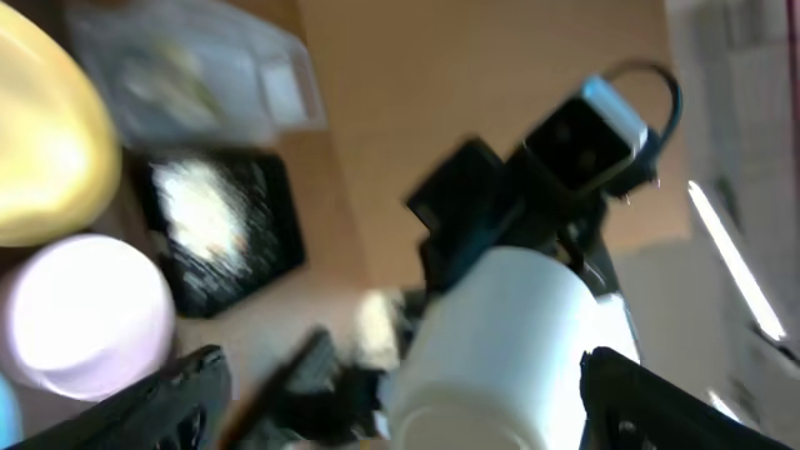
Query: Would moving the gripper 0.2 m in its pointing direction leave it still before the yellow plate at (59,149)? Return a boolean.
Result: true
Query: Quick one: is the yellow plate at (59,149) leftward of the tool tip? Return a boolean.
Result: true
